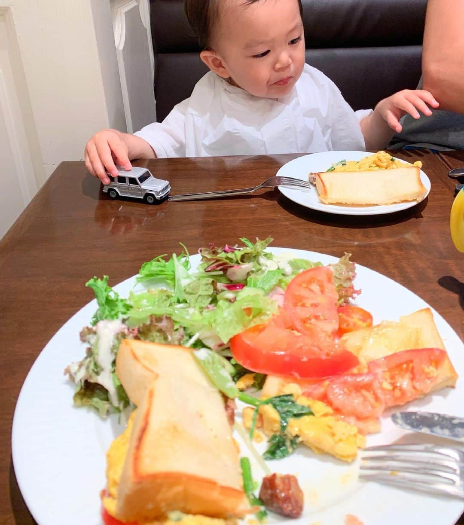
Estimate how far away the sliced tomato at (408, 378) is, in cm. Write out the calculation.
Edge pixels: (377, 388), (449, 362)
Physical span ≈ 4.4 cm
Span in the image = √((449 − 377)² + (388 − 362)²) = 77 px
Focal length ≈ 510 px
Depth = focal length × physical span ÷ span in the image = 510 × 4.4 ÷ 77 = 29.1 cm
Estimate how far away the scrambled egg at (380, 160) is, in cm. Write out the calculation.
Edge pixels: (327, 169), (422, 164)
Physical span ≈ 10.3 cm
Span in the image = √((422 − 327)² + (169 − 164)²) = 95 px
Depth = focal length × physical span ÷ span in the image = 510 × 10.3 ÷ 95 = 55.3 cm
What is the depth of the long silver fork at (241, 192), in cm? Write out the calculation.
Edge pixels: (168, 197), (308, 181)
Physical span ≈ 14.7 cm
Span in the image = √((308 − 168)² + (197 − 181)²) = 141 px
Depth = focal length × physical span ÷ span in the image = 510 × 14.7 ÷ 141 = 53.2 cm
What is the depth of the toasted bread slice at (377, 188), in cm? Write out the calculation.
Edge pixels: (316, 191), (423, 183)
Physical span ≈ 10.6 cm
Span in the image = √((423 − 316)² + (191 − 183)²) = 107 px
Depth = focal length × physical span ÷ span in the image = 510 × 10.6 ÷ 107 = 50.5 cm
